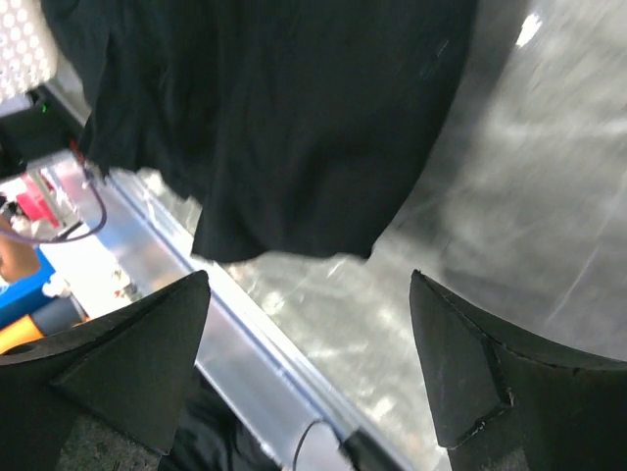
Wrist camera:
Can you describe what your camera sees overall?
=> A piece of dark cloth is in front of my two gripper fingers, above a shiny grey surface. A clear plastic edge runs diagonally across the left side of the view. Beyond it is a cluttered area with a thin cable and some brightly coloured items.
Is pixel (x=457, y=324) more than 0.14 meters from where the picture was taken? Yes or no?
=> no
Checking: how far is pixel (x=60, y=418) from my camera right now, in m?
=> 0.066 meters from the camera.
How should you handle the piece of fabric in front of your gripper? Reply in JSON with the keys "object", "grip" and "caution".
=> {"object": "fabric", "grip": "pinch a fold or edge gently between both fingers", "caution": "lift slowly so it does not snag or drag on nearby things"}
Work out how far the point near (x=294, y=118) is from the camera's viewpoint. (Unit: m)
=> 0.136 meters from the camera.
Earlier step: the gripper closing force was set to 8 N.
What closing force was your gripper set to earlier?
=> 8 N
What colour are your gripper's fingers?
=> My gripper's fingers are black.
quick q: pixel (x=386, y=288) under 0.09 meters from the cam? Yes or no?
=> no
